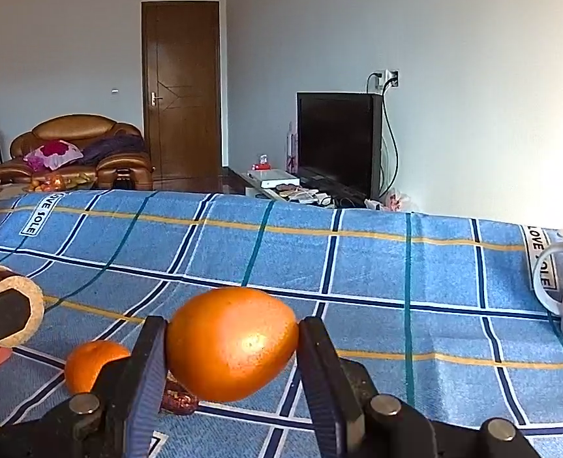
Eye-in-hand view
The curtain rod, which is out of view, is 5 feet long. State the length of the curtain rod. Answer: The curtain rod is 5 feet long.
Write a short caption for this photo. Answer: Gripper holding an orange fruit over a plaid tablecloth
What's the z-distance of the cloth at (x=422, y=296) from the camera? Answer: Depth: 35 centimeters.
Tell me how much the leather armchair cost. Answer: I can't tell the armchair's price from a photo.
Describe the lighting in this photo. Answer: Soft indoor light, brighter on the right
